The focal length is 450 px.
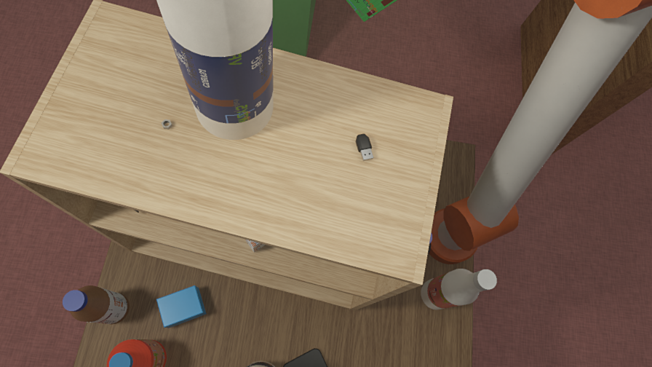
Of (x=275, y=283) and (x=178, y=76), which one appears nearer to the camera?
(x=178, y=76)

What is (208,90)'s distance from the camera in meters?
0.402

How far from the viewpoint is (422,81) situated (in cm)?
197.6

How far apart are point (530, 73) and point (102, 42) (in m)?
1.872

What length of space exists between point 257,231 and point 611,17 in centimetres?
37.7

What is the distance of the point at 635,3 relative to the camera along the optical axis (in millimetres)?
356

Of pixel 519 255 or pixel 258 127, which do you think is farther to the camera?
pixel 519 255

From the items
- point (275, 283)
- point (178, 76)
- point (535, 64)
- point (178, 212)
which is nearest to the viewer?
point (178, 212)

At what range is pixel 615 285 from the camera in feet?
5.764

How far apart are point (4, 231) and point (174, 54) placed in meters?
1.462

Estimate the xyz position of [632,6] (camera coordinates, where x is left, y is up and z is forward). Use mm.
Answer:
(-247, 142, 359)

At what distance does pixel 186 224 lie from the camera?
66.6 cm

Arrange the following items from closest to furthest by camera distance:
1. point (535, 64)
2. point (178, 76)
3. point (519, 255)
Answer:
point (178, 76)
point (519, 255)
point (535, 64)

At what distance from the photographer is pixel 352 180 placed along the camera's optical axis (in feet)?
1.627

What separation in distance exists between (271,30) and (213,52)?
5.6 cm

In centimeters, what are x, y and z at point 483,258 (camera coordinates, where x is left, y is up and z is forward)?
(-61.3, -29.0, 173.5)

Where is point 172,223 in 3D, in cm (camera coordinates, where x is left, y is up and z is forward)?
(22.9, -5.9, 66.5)

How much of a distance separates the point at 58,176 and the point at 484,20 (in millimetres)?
2106

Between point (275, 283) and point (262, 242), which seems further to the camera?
point (275, 283)

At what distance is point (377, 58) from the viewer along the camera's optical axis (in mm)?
1990

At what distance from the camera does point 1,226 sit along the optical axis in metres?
1.582

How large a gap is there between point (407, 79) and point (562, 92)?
153.7 cm

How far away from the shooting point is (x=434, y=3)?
2.129m
